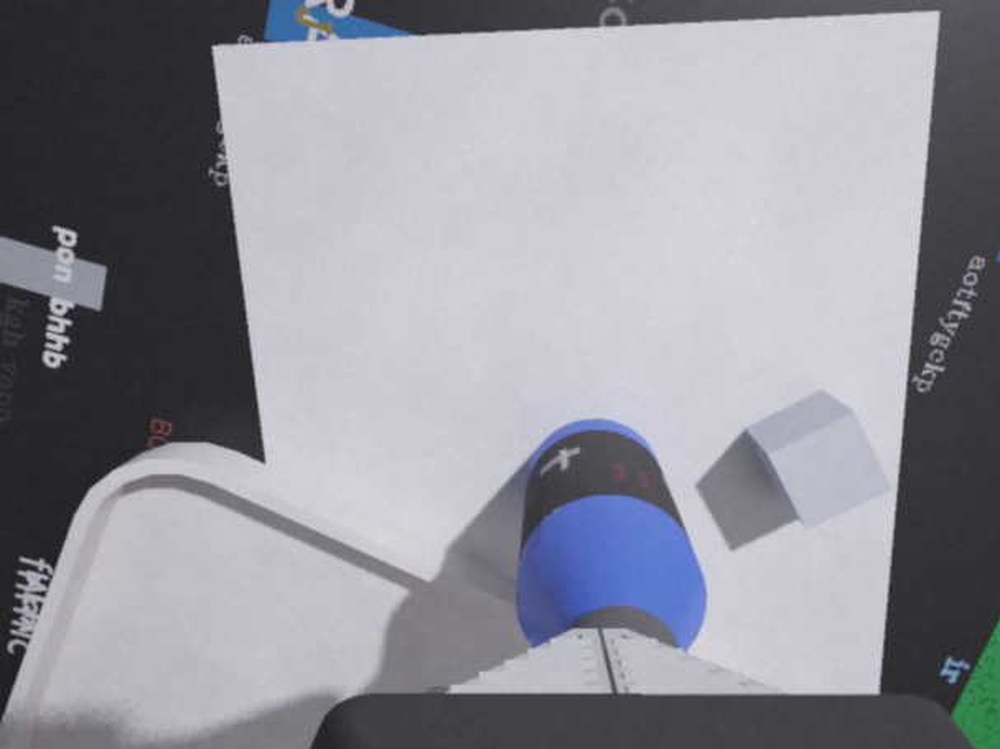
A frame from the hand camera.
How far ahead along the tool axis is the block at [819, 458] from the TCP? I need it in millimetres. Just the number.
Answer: 120
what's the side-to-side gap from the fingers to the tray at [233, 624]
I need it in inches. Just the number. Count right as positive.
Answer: -5.6
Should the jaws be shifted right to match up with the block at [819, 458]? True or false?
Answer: True
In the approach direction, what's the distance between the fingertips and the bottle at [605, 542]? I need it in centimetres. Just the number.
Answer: 5.2
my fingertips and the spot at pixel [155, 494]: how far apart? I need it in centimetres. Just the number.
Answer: 22.9
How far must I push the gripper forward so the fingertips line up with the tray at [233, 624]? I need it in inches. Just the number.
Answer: 6.0
